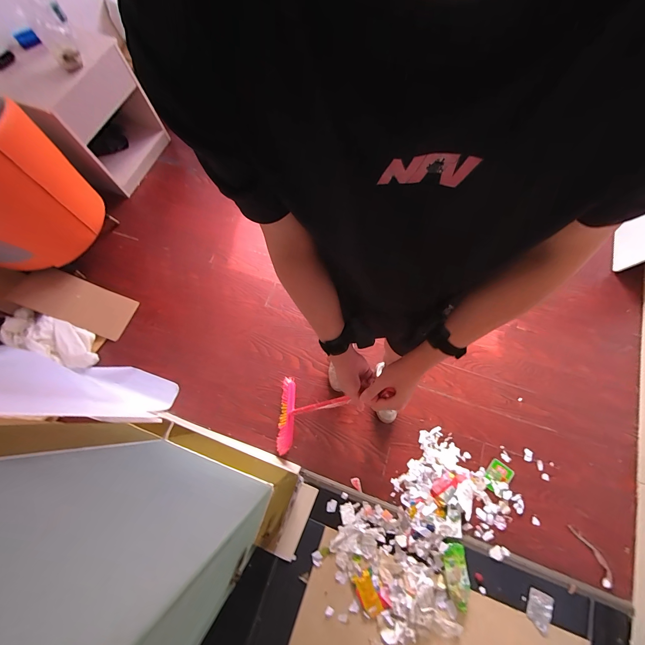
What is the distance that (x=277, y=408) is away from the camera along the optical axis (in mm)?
1390

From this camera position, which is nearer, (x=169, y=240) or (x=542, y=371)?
(x=542, y=371)

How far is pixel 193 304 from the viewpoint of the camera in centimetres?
160.6

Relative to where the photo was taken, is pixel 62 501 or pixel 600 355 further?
pixel 600 355

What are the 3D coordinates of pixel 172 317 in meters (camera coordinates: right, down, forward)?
(-0.790, -0.029, 1.525)

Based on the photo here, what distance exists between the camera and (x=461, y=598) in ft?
3.56

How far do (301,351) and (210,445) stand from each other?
1.920 ft

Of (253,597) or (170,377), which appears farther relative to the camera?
(170,377)

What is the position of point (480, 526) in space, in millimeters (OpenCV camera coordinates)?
(648, 837, 1190)

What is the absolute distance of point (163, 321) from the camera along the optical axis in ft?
4.91

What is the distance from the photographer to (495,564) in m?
1.15

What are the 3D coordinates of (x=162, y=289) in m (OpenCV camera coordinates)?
(-0.867, -0.178, 1.573)

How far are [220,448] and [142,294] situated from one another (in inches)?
34.22

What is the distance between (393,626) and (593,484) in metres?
1.00

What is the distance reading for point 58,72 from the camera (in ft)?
4.41

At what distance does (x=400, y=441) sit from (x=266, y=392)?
0.67 metres

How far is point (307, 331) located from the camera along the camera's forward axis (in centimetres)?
149.7

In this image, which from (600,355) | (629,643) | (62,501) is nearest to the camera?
(62,501)

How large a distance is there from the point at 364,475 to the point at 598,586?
0.95 m

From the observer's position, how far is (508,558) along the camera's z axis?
1152 millimetres

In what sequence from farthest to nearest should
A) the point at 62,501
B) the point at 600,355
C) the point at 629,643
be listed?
the point at 600,355, the point at 629,643, the point at 62,501

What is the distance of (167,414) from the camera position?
51.73 inches

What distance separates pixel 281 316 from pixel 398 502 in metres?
1.01
